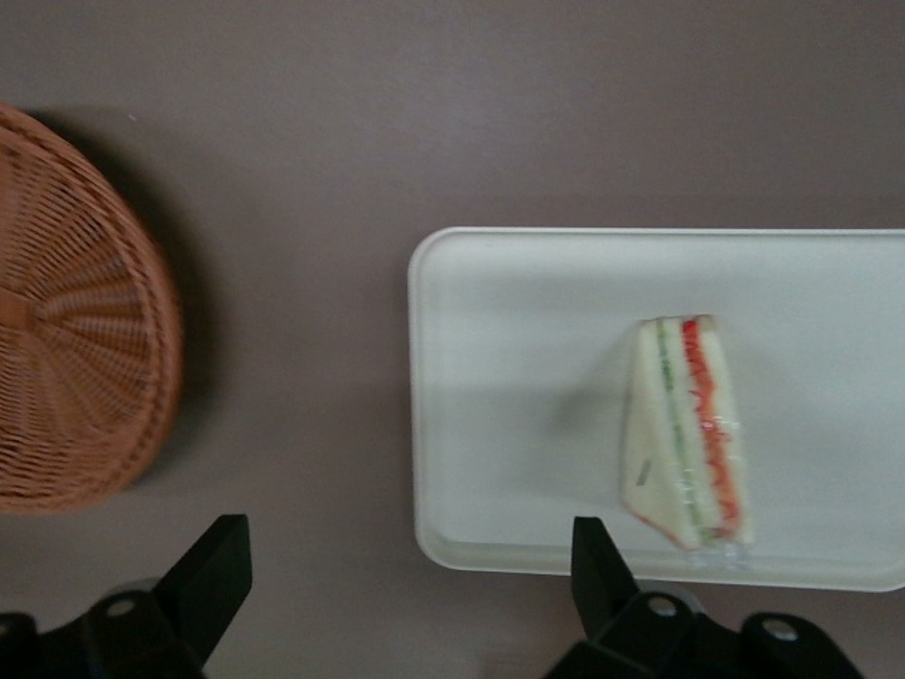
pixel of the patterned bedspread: No patterned bedspread visible
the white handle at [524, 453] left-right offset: Can't see any white handle
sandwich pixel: [686, 432]
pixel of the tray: [518, 398]
